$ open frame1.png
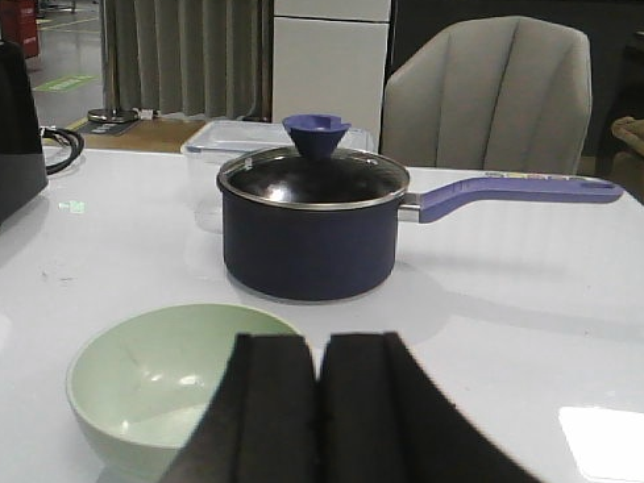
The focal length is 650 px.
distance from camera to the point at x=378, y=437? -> 90 mm.
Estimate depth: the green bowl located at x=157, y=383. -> 440 mm.
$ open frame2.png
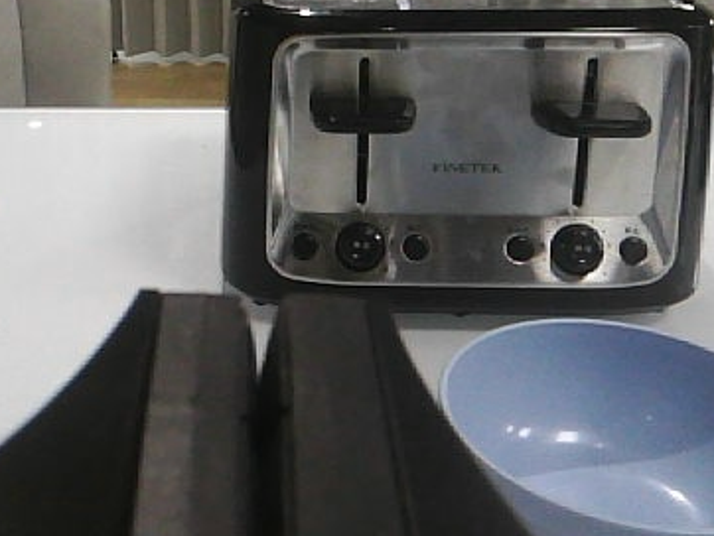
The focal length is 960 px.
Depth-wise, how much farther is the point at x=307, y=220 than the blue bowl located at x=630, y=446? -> 86 mm.
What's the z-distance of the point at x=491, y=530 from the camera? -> 81 mm.
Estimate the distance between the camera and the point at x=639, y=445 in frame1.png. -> 413 mm.
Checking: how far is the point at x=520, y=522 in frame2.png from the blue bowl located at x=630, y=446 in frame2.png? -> 372 mm.
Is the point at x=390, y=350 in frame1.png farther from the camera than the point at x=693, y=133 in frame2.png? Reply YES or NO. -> NO.
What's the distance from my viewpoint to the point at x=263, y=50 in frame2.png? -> 487 mm.
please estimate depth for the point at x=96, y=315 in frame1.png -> 520 mm.
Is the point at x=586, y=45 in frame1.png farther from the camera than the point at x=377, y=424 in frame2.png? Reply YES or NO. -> YES.
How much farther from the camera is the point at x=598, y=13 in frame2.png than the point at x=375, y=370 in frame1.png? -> 382 mm.
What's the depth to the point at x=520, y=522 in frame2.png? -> 83 mm.
